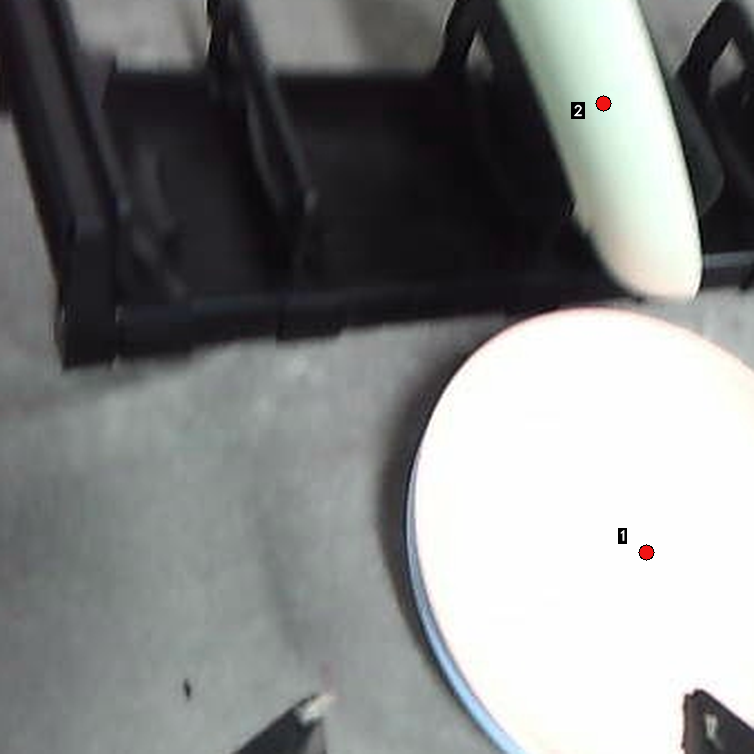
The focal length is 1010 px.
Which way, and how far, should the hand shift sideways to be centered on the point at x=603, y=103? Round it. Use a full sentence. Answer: To be in line with the point at x=603, y=103, the fingertips should slide 0.03m right.
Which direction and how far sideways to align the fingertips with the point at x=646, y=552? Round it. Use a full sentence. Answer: Measured sideways from the fingers, the position of the point at x=646, y=552 is 0.06m right.
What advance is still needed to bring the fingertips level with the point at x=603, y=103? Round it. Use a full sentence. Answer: Depth-wise, along the approach, the point at x=603, y=103 lies in front of the fingers by 0.22m.
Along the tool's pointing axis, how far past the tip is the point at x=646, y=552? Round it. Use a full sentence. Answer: To be level with the point at x=646, y=552, the gripper must still advance 0.27m.
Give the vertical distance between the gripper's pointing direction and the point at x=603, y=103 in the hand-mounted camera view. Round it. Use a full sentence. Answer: According to the wrist camera, the point at x=603, y=103 sits relative to the claw's center line at 0.07m up.
